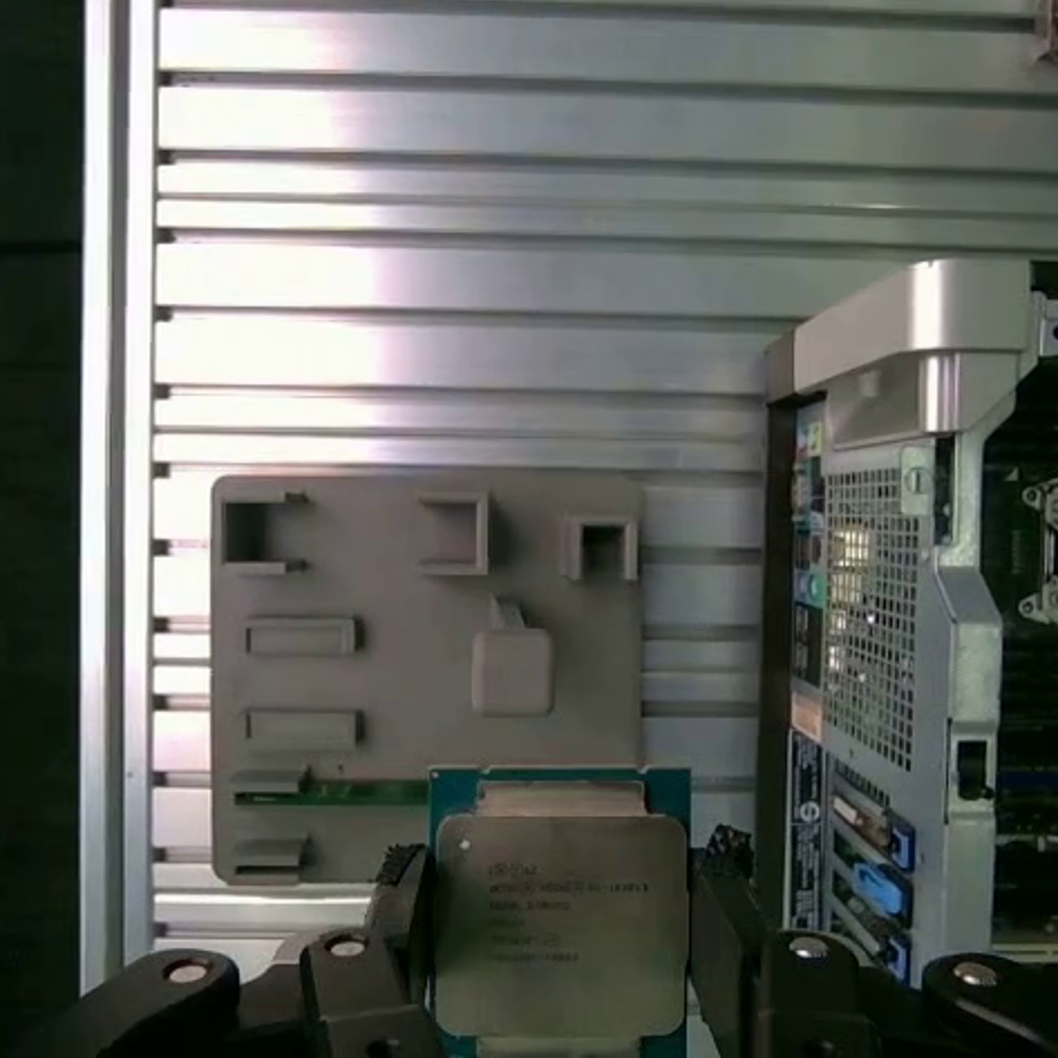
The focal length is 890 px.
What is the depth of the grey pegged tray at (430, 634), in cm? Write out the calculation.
Actual size ~ 21.7 cm
Opposite edges: (210, 680), (639, 672)
Size in the image = sqrt((639 - 210)**2 + (680 - 672)**2) = 429 px
Distance from the camera = focal length * actual size / size in the image = 890 * 21.7 / 429 = 45.0 cm
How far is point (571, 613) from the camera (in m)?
0.451
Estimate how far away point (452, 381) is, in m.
0.453
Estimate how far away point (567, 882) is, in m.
0.148
